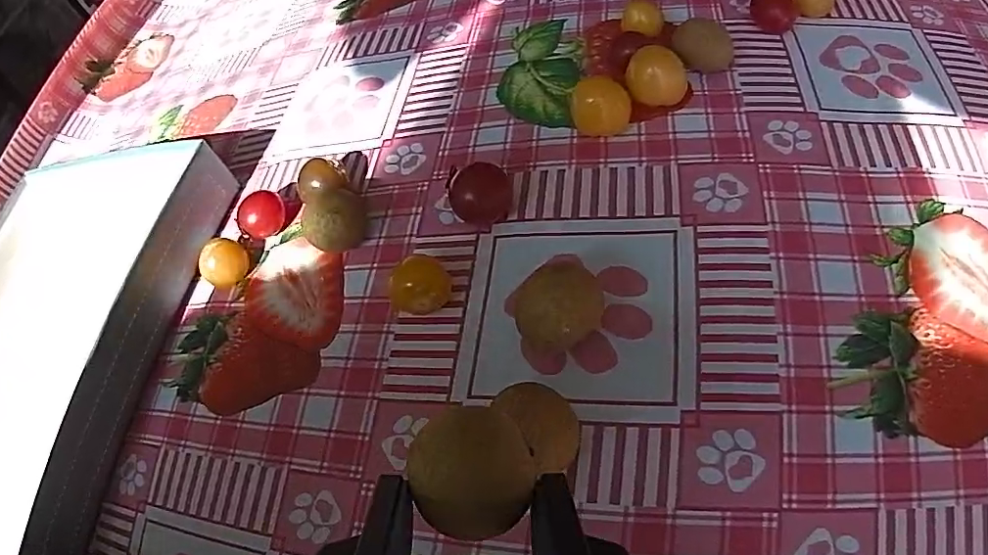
will need to grip the brown fruit at [556, 304], how wide is it
Around 28mm

If I drew a straight line from the brown fruit at [556, 304] to the tan fruit at [469, 463], how long would it be?
Around 72mm

